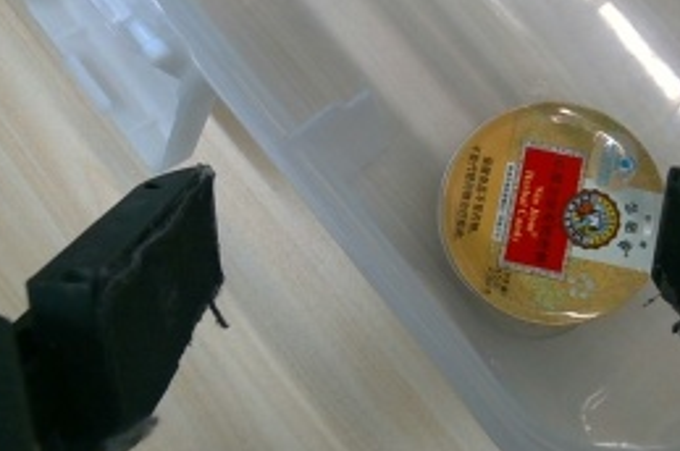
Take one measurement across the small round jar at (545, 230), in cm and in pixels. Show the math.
Physical size ≈ 6.7 cm
Endpoints: (531, 321), (565, 106)
Size in pixels = √((565 − 531)² + (321 − 106)²) = 218 px
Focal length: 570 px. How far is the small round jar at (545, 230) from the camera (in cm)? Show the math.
Depth = focal length × physical size ÷ size in pixels = 570 × 6.7 ÷ 218 = 17.5 cm
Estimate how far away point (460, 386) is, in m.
0.197
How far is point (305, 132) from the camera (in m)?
0.208
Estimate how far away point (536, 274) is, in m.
0.173
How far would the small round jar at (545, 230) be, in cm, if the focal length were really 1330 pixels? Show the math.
Depth = focal length × physical size ÷ size in pixels = 1330 × 6.7 ÷ 218 = 40.9 cm
